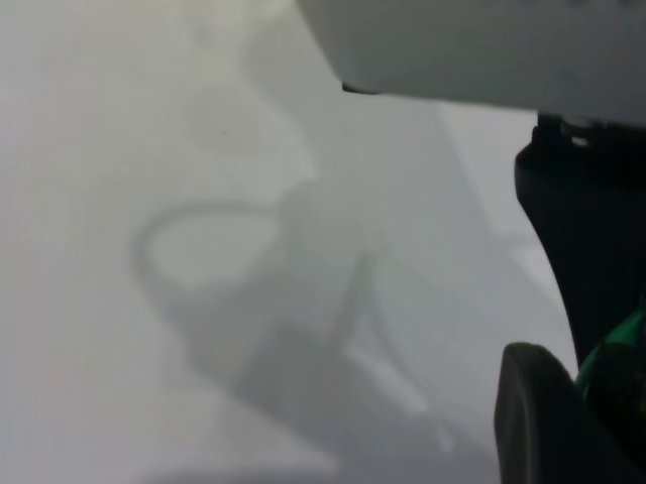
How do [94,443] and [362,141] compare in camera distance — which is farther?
[362,141]

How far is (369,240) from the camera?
241 millimetres

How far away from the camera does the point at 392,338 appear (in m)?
0.225

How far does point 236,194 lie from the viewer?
0.242 metres

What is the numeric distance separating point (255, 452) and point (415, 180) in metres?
0.124

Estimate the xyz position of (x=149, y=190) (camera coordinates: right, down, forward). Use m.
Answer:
(-0.069, -0.023, 0.237)

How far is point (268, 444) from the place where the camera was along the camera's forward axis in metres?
0.202

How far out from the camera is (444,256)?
243 mm

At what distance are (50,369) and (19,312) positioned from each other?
0.91 inches

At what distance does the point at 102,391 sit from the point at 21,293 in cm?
4.5

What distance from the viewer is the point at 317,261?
234mm

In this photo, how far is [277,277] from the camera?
0.229m

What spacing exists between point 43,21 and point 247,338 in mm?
160

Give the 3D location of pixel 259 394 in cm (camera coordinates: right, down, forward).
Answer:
(-2.4, 4.9, 20.8)

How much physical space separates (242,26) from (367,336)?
151 mm

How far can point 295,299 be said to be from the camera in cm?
22.6

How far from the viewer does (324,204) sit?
0.805ft

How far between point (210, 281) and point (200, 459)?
0.061 m

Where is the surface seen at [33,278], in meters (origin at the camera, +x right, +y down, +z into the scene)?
(-0.101, 0.010, 0.214)
